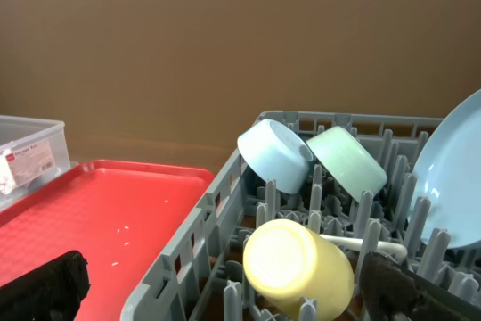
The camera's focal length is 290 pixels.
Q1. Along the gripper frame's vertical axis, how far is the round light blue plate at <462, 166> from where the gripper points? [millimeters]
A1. The TCP, moving up or down in the end effector's frame to center on the round light blue plate at <462, 166>, needs to go 75 millimeters down.

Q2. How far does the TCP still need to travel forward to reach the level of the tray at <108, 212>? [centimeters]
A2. Roughly 30.2 centimeters ahead of the tips.

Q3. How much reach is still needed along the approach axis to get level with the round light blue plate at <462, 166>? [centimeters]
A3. It's 23.2 centimeters.

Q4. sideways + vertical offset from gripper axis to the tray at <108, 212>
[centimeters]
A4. The alignment correction needed for the tray at <108, 212> in the gripper's own frame is 18.2 centimeters to the left and 19.1 centimeters down.

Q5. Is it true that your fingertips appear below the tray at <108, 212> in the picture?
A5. Yes.

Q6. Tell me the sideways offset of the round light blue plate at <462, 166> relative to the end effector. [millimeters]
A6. For the round light blue plate at <462, 166>: 279 millimeters to the right.

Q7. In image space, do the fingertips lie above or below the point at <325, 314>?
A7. In the image, the fingertips are above the point at <325, 314>.

